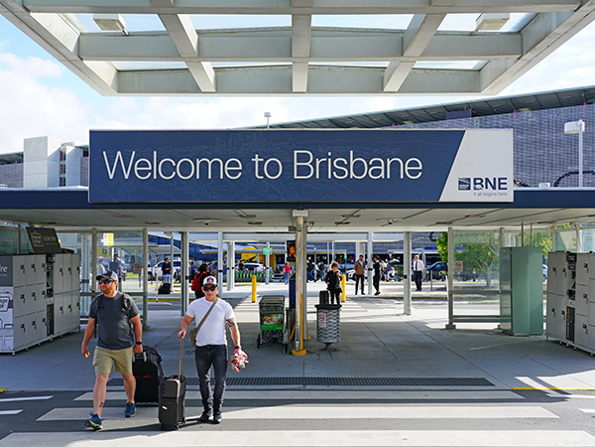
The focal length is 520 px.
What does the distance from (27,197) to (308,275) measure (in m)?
28.6

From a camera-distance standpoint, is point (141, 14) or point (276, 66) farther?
point (276, 66)

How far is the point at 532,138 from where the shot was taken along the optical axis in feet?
178

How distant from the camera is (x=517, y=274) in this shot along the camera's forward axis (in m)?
13.4

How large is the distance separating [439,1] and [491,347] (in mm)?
7393

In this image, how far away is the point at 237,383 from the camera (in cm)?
852

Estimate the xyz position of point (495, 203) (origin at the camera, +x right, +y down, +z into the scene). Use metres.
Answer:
(3.35, -0.34, 8.85)

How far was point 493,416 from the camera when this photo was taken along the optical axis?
22.2 ft

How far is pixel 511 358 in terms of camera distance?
34.6ft

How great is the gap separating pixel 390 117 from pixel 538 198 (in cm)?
5664

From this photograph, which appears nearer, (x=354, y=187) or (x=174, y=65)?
(x=354, y=187)

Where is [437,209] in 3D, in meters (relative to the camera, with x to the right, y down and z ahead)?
(2.58, -0.26, 9.60)

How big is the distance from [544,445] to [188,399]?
184 inches

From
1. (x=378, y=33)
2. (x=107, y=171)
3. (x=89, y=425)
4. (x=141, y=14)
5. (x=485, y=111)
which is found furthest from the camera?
(x=485, y=111)

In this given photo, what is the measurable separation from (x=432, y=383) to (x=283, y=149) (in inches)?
180

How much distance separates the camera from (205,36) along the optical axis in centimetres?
1226

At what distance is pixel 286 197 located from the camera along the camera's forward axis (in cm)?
876

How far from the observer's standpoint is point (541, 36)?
1141cm

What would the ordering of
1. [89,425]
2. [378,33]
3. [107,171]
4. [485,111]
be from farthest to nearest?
[485,111], [378,33], [107,171], [89,425]

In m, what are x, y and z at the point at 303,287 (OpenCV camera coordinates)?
(0.13, 1.33, 10.83)

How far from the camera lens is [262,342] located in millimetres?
11830

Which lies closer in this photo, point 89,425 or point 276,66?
point 89,425

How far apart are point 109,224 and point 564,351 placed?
11445mm
